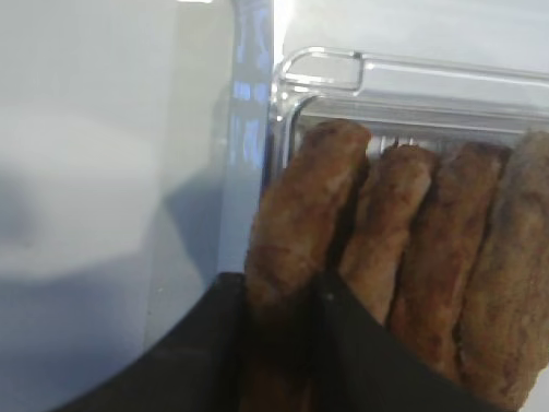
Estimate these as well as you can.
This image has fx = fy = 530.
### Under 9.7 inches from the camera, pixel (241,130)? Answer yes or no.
Yes.

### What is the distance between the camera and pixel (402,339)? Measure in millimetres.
134 millimetres.

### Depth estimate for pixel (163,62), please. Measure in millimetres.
167 millimetres.

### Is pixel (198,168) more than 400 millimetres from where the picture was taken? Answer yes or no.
No.

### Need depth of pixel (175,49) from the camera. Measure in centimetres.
16.7 centimetres.

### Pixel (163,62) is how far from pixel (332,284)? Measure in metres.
0.095 metres.

